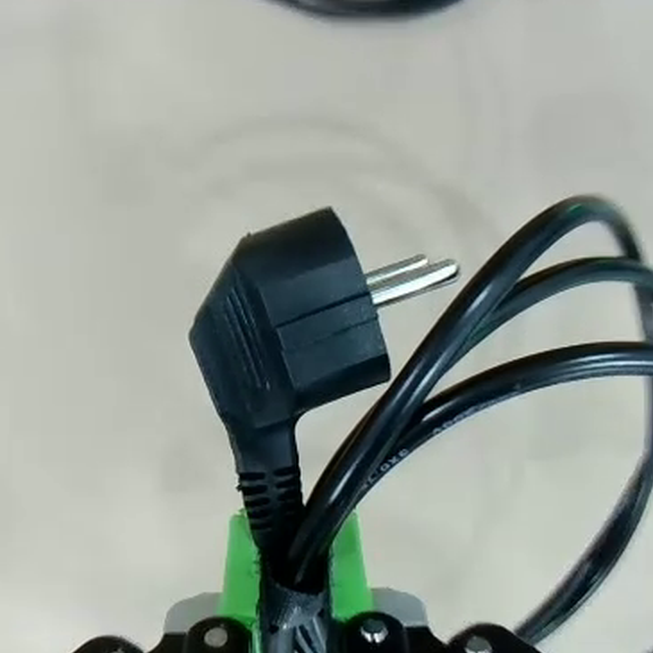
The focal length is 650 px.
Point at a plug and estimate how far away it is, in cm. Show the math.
Position in the image: (285, 337)
Endpoints: (198, 309), (339, 398)
Size in the image = √((339 − 198)² + (398 − 309)²) = 167 px
True size ≈ 3.2 cm
Depth = focal length × true size / size in the image = 650 × 3.2 / 167 = 12.5 cm
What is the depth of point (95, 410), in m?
0.314
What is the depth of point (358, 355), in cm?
12.1
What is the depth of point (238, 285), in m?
0.118
